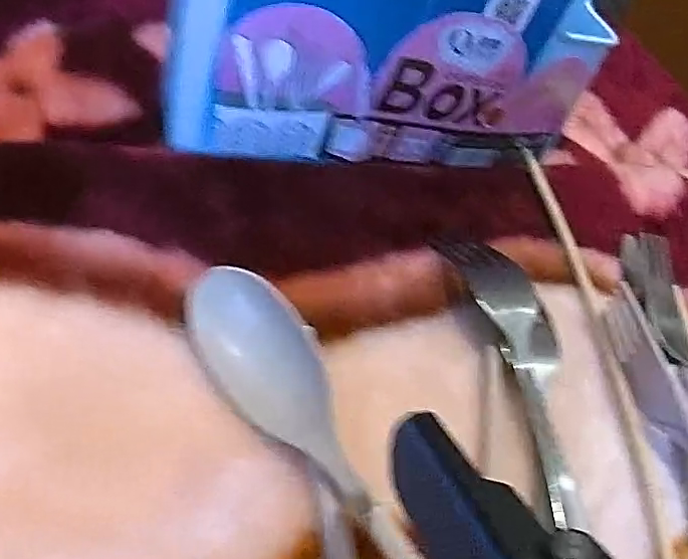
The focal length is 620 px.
In this photo, does pixel 340,361 lie less than 8 cm from the point the shot was taken from? Return JSON. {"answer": false}
Could you estimate how far pixel 465,302 is from the camera? Measure in cm. Return JSON. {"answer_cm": 21.0}
I'm trying to figure out how much farther back pixel 196,109 is than pixel 446,516. Any idea? Measure in cm. Return JSON. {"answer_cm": 12.5}
How far into the scene is pixel 535,466, counting from the camera? Measure in cm. Return JSON. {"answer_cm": 17.6}
